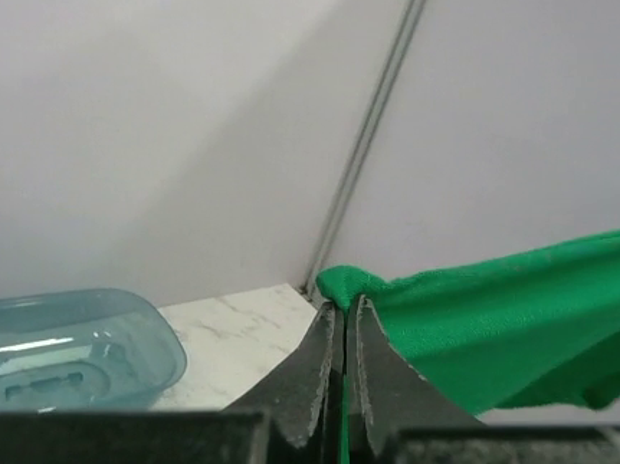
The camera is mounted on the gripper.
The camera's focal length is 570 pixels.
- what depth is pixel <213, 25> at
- Pixel <213, 25> is at a depth of 867 mm.
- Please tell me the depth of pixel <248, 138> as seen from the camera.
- The estimated depth of pixel <248, 138> from the camera is 1027 mm.
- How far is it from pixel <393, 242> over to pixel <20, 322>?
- Between pixel <393, 242> and pixel <20, 322>, the distance is 701 mm.
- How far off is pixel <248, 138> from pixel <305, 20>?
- The actual distance between pixel <305, 20> and pixel <248, 138> is close to 227 mm.
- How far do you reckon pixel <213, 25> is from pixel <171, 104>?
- The direct distance between pixel <213, 25> and pixel <171, 104> works out to 136 mm.
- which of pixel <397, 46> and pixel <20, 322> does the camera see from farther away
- Ranking pixel <397, 46> and pixel <20, 322> by depth, the farther comes out as pixel <397, 46>.
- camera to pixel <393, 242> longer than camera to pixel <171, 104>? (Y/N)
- Y
